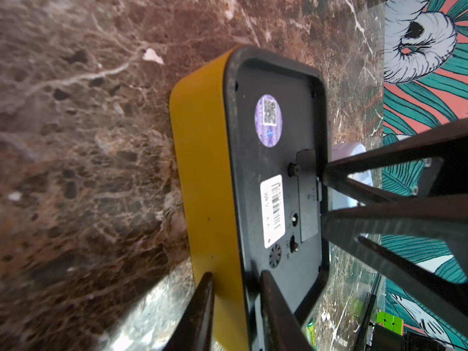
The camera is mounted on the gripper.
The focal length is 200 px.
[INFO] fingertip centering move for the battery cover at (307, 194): right by 5 cm, up by 2 cm
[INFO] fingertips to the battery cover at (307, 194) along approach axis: 4 cm
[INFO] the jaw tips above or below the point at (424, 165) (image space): below
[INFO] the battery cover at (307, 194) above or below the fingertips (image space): above
